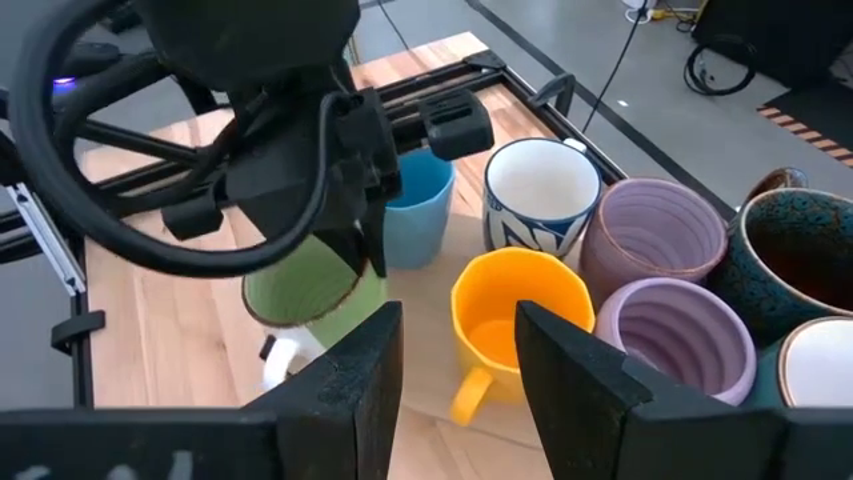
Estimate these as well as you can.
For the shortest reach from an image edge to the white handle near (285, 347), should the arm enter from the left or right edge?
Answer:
left
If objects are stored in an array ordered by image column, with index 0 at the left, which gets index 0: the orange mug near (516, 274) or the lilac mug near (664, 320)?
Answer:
the orange mug
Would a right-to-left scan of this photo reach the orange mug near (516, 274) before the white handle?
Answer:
yes
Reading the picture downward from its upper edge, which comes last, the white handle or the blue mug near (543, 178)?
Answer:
the white handle
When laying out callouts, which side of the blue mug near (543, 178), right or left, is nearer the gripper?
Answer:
left
